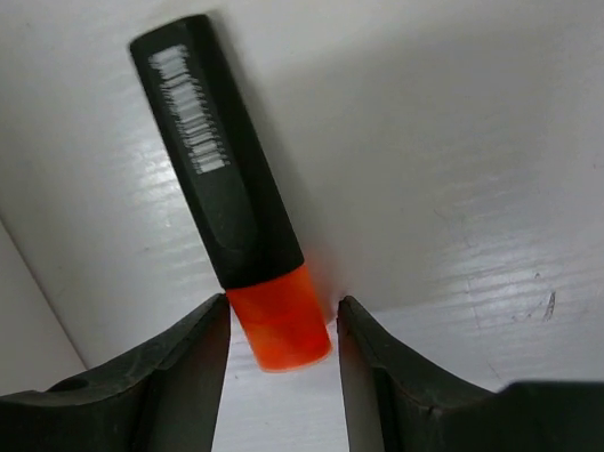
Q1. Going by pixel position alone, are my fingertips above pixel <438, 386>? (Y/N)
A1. Y

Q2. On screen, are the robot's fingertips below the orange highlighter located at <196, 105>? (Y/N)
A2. Y

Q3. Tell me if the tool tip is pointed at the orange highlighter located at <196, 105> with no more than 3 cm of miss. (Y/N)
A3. N

